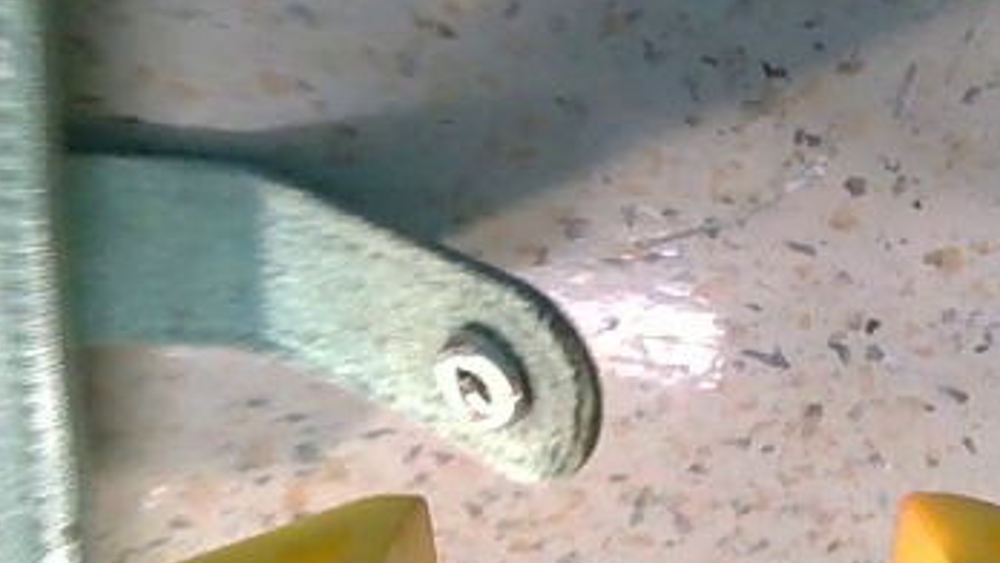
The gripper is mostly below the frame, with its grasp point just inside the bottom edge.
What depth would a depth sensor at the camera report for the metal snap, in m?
0.121 meters
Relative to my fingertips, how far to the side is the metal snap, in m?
0.020 meters left
